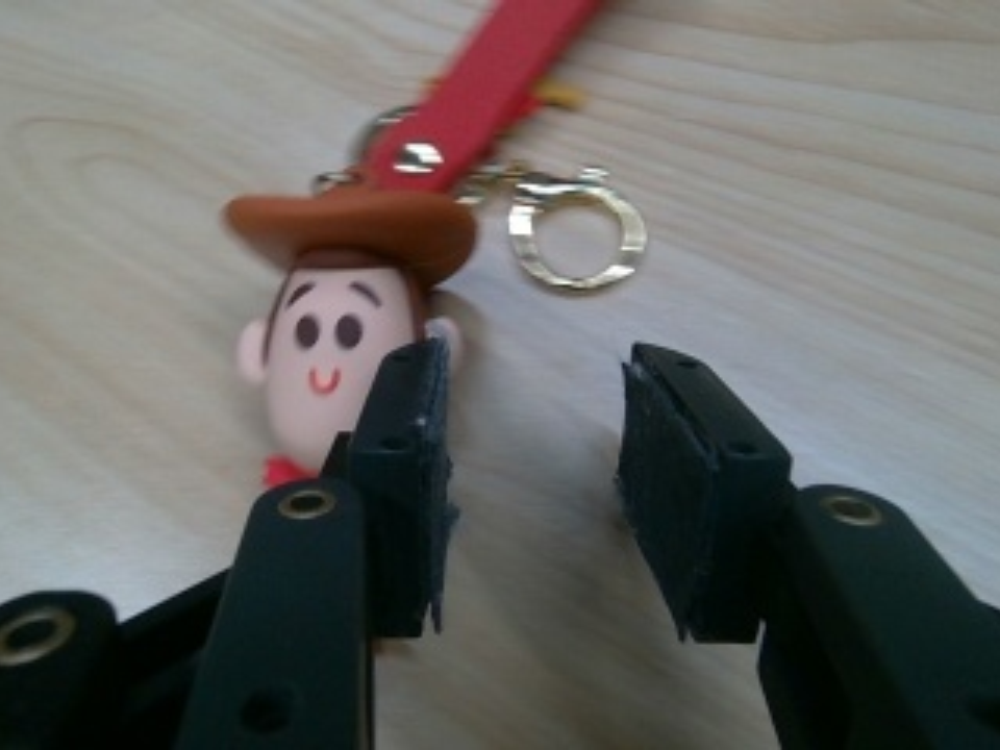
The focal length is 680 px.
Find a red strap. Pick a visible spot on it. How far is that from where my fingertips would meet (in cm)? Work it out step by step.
Where the fingertips would meet: pixel (533, 414), depth ≈ 11.2 cm
Red strap: pixel (479, 101), depth ≈ 13.4 cm
Forward = object depth - fingertip depth = 13.4 - 11.2 = 2.2 cm
Right of the fingertips ≈ -0.9 cm
Down from the fingertips ≈ -6.0 cm
Total distance = sqrt(forward^2 + right^2 + down^2) = sqrt(2.2^2 + (-0.9)^2 + (-6.0)^2) = 6.5 cm
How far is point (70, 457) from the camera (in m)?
0.120
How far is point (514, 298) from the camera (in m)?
0.127
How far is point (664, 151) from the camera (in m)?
0.139
